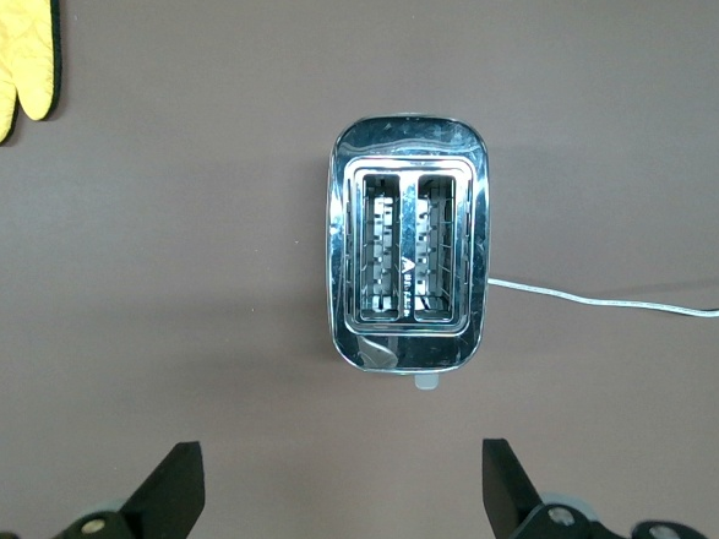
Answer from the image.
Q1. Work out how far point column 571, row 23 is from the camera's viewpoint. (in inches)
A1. 23.2in

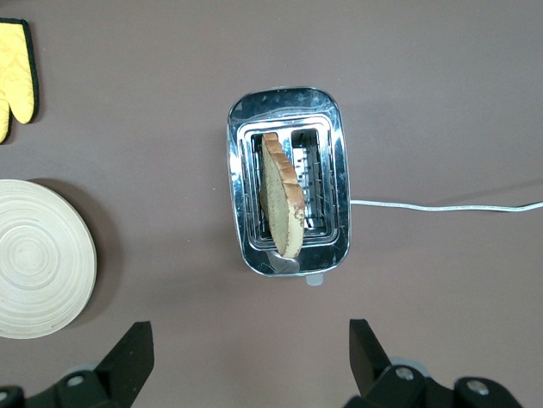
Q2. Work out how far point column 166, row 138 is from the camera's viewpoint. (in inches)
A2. 24.3in

